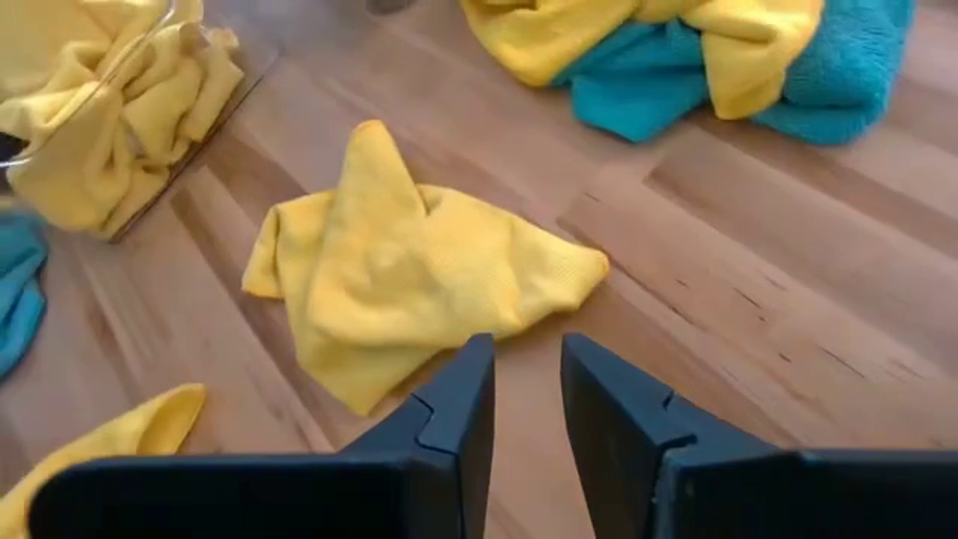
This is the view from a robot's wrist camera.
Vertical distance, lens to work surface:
9.6 inches.
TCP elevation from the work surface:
5.5 inches.
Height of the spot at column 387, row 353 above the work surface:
0.9 inches.
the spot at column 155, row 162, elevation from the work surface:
0.8 inches.
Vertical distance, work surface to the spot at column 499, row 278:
0.9 inches.
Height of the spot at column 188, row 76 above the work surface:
1.6 inches.
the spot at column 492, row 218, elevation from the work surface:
0.7 inches.
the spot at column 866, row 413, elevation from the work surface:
0.0 inches.
